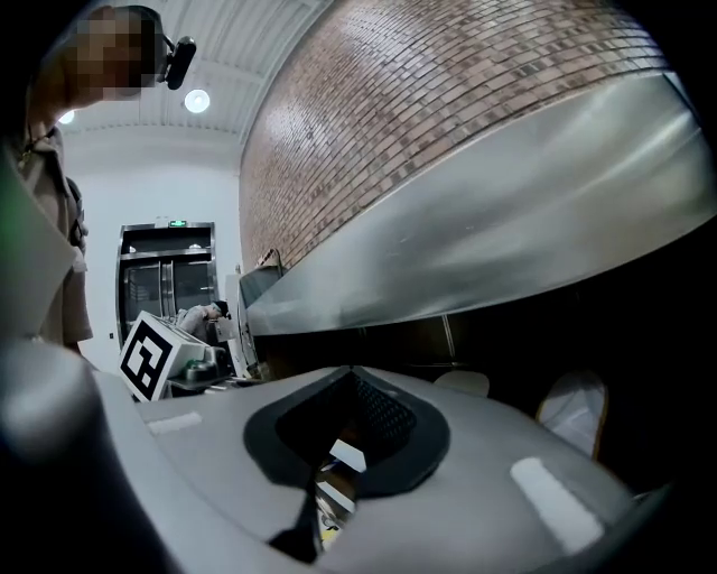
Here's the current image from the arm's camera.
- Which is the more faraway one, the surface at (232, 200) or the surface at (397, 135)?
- the surface at (232, 200)
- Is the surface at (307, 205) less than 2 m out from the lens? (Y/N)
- Y
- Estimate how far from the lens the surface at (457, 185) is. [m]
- 0.07 m
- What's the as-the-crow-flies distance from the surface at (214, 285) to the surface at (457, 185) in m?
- 3.71 m
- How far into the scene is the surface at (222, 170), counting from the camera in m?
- 3.01 m
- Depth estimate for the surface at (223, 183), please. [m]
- 3.01 m
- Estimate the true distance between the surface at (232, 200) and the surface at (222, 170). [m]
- 0.93 m
